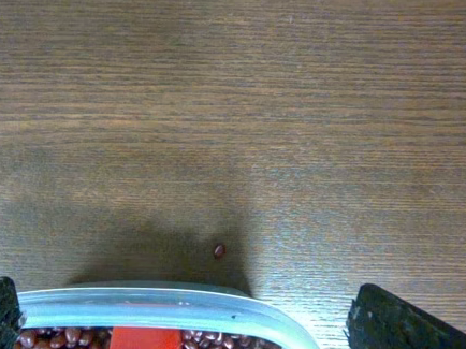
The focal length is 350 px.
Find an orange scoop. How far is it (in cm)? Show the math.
Pixel: (143, 345)
Opposite edges: (110, 346), (180, 346)
Apparent span = 180 - 110 = 70 px
Actual span ≈ 3.1 cm
Distance from the camera = focal length · actual span / apparent span = 350 · 3.1 / 70 = 15.5 cm
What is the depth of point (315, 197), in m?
0.199
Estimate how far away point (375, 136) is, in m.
0.197
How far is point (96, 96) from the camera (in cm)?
19.8
